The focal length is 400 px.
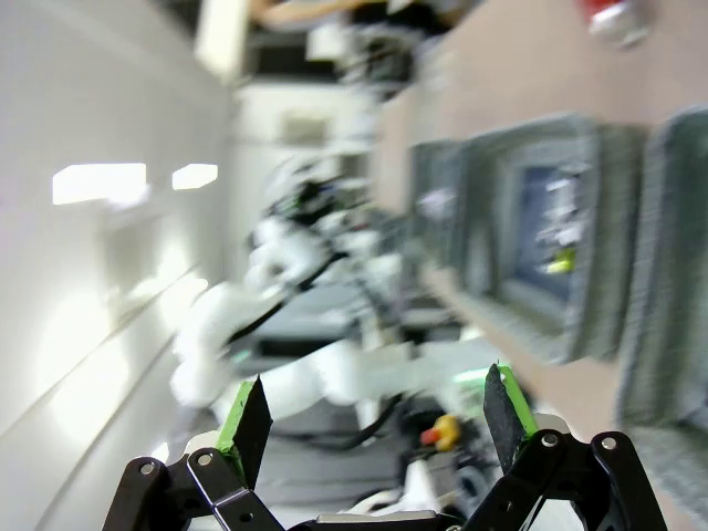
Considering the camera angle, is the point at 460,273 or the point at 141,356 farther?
the point at 141,356

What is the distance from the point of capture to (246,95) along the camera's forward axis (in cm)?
515.5

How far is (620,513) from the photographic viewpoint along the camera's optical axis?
0.064 m

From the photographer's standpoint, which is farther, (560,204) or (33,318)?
(33,318)

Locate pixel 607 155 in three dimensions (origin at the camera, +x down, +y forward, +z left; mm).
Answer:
(-96, 269, -204)

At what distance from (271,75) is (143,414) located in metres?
4.585

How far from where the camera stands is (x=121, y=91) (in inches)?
90.60

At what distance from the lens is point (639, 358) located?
0.724 feet

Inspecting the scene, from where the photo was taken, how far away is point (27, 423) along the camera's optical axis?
1.412 meters

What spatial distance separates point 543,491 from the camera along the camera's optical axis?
85 mm

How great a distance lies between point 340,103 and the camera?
5.217 m

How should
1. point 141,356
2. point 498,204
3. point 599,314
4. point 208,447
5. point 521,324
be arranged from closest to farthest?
point 208,447 → point 599,314 → point 521,324 → point 498,204 → point 141,356

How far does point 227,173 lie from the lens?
17.154 feet

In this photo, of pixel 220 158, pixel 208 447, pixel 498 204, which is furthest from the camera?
pixel 220 158

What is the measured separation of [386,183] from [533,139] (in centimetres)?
164.7

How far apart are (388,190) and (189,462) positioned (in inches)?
78.24

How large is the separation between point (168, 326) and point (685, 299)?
3.743 metres

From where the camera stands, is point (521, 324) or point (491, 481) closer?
point (521, 324)

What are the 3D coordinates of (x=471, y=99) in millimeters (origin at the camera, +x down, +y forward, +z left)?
(-339, 708, -230)

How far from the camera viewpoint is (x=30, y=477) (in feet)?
4.405

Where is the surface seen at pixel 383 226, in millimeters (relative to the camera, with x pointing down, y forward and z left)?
(-259, 2142, -164)

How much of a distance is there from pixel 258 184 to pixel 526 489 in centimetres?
549.4

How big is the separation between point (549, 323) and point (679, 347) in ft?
0.652
